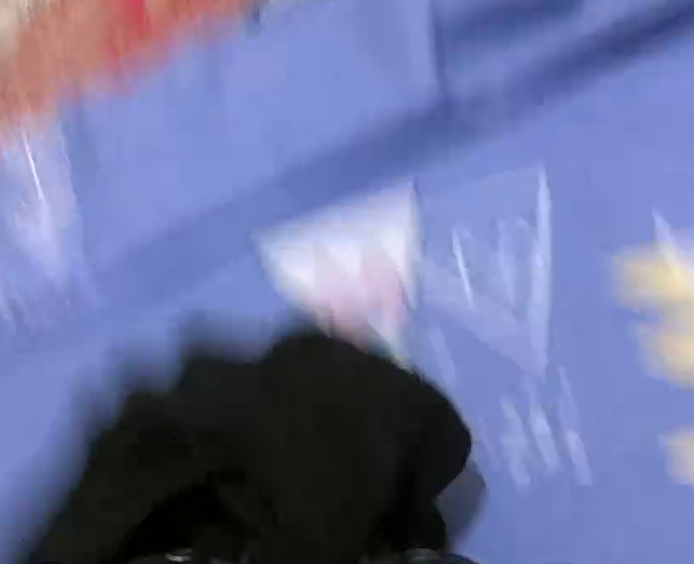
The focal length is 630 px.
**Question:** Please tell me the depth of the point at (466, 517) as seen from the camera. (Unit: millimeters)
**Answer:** 199 mm

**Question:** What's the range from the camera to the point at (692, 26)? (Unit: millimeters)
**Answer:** 307 mm

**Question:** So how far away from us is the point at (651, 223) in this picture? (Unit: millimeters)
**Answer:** 252 mm

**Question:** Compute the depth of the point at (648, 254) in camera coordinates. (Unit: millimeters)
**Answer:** 242 mm

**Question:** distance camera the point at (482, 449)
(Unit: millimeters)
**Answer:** 214 mm

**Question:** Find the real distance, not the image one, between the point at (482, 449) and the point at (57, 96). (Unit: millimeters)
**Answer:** 340 mm

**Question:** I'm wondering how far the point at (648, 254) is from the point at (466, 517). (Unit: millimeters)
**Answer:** 133 mm

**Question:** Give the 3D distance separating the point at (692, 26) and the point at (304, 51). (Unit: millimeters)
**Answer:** 226 mm

